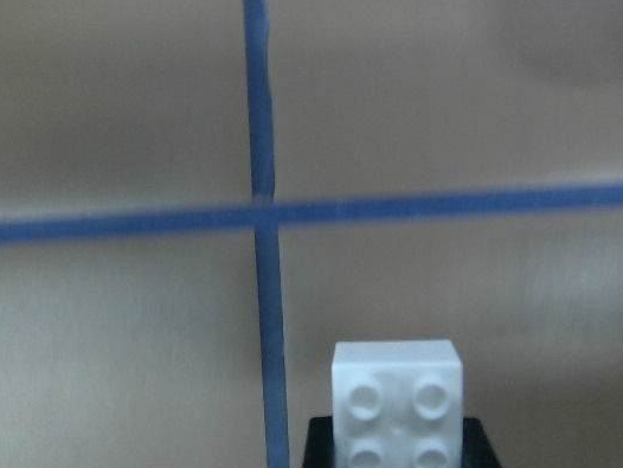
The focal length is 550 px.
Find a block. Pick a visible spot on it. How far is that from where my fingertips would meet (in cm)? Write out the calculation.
Where the fingertips would meet: at (399, 446), depth ≈ 16.0 cm
Block: at (397, 390), depth ≈ 13.7 cm
Ahead = object depth - fingertip depth = 13.7 - 16.0 = -2.3 cm
Right of the fingertips ≈ -0.2 cm
Down from the fingertips ≈ -2.2 cm
Distance = sqrt(ahead^2 + right^2 + down^2) = sqrt((-2.3)^2 + (-0.2)^2 + (-2.2)^2) = 3.2 cm
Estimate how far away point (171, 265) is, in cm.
24.4
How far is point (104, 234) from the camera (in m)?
0.245
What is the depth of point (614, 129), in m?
0.231
